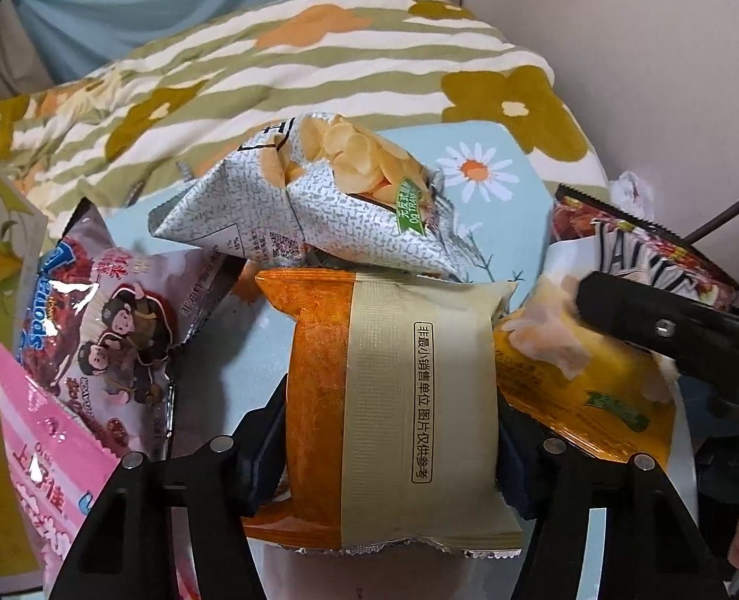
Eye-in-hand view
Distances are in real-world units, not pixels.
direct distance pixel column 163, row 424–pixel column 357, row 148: 133mm
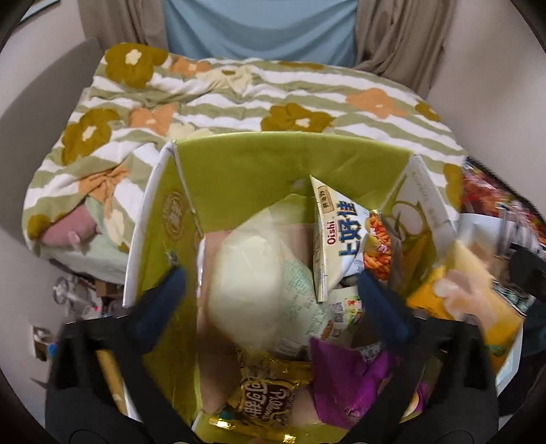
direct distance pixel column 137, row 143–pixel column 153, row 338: 597mm
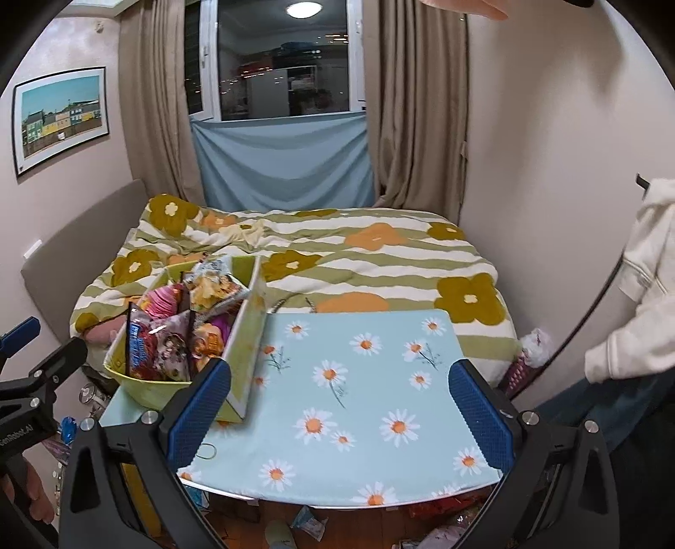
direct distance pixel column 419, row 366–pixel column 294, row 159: 1504mm
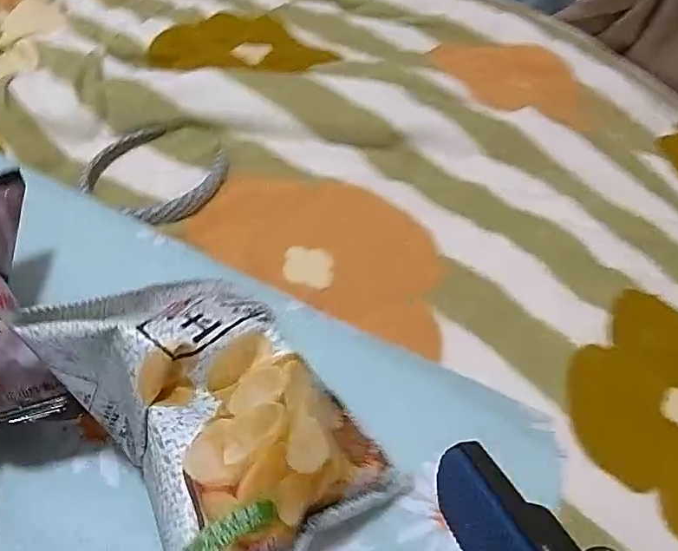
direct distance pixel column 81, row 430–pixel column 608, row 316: 514mm
